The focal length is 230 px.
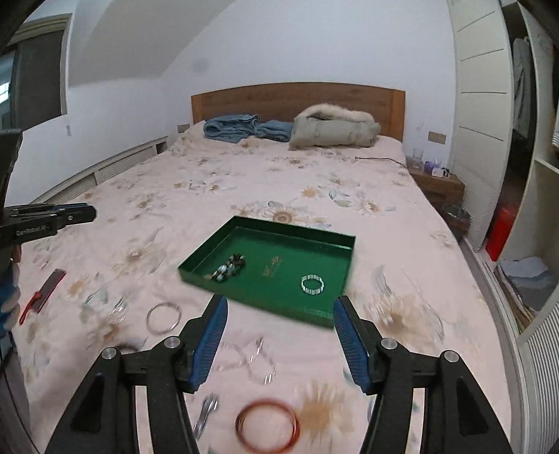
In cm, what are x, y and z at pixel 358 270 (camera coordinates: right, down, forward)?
(15.1, 8.2, 41.0)

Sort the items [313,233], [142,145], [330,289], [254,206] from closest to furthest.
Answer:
1. [330,289]
2. [313,233]
3. [254,206]
4. [142,145]

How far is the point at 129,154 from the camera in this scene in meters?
1.736

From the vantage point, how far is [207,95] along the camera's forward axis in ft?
5.802

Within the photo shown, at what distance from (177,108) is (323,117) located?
5.150ft

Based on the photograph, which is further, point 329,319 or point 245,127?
point 245,127

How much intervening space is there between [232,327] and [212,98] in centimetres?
205.2

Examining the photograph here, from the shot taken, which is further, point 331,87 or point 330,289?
point 331,87

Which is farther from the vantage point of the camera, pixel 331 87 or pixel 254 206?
pixel 331 87

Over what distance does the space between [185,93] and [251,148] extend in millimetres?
1171

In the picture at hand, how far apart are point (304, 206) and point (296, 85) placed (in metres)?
1.384

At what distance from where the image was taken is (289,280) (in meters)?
0.404

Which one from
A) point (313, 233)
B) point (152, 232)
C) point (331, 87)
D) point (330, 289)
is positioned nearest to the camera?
point (330, 289)

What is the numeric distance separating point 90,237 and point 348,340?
2.653 feet

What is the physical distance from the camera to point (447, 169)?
1.349 metres

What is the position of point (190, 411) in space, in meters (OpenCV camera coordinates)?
(-0.114, 0.231, 0.197)

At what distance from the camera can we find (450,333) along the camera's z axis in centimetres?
25.6

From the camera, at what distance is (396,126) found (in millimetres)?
1449

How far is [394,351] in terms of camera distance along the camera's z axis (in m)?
0.065

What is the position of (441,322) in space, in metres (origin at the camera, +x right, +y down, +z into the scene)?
(0.269, 0.154, 0.278)

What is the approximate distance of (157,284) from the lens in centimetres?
39.5

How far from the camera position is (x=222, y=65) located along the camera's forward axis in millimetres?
1613

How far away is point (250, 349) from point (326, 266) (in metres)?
0.221
